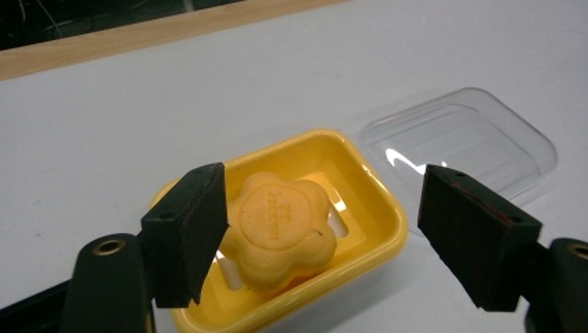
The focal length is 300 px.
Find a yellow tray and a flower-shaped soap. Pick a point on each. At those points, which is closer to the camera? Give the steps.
Yellow tray: pixel (316, 156), depth ≈ 20.9 cm
Flower-shaped soap: pixel (278, 242), depth ≈ 14.6 cm
Depths: 14.6 < 20.9
Answer: flower-shaped soap
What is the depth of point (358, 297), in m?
0.175
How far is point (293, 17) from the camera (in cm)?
35.2
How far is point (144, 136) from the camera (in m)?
0.241
